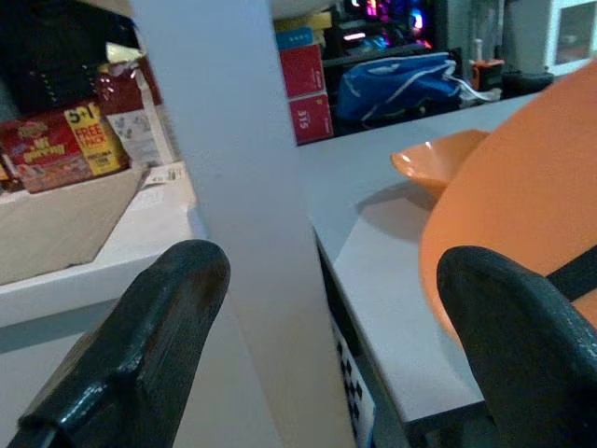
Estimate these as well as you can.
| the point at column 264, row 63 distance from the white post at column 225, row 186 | 105 mm |
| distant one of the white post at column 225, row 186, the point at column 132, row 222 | the point at column 132, row 222 |
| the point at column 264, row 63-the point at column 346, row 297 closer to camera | the point at column 264, row 63 |
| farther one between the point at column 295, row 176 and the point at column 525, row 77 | the point at column 525, row 77 |
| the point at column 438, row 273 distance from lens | 104 mm |
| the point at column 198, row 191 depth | 329 mm |
